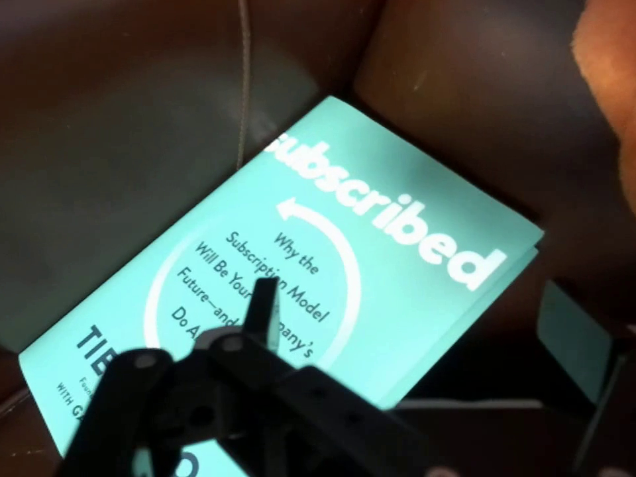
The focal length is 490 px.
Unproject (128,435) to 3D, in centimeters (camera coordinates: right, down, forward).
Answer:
(-3.3, 3.5, 8.5)

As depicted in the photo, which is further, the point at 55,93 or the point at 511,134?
the point at 511,134

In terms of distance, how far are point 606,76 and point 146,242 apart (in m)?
0.235

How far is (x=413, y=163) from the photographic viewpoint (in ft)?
0.842

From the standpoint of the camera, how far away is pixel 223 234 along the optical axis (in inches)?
10.32

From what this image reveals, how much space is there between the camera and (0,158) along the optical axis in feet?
0.603

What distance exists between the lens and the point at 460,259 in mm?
223

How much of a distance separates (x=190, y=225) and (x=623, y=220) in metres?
0.211

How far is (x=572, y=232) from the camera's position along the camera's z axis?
22.1cm

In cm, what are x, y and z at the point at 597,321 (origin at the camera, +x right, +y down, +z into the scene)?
(7.3, 2.2, 12.8)

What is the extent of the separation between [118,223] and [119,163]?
3.8cm

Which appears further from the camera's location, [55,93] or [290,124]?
[290,124]

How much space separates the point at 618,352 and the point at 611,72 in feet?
0.370

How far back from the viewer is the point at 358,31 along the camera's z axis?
0.292 metres

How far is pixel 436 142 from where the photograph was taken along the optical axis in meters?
0.267

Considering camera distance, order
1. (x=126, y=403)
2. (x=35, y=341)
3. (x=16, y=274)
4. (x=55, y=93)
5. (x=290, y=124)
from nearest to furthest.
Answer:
(x=126, y=403)
(x=55, y=93)
(x=16, y=274)
(x=35, y=341)
(x=290, y=124)

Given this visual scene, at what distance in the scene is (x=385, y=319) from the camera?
0.216 metres

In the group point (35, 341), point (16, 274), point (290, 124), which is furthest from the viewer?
point (290, 124)

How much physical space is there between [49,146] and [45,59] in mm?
36

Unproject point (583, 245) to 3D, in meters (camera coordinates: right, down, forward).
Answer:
(0.119, 0.003, 0.218)

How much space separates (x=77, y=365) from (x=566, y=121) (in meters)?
0.256

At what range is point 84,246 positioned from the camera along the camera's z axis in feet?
0.801
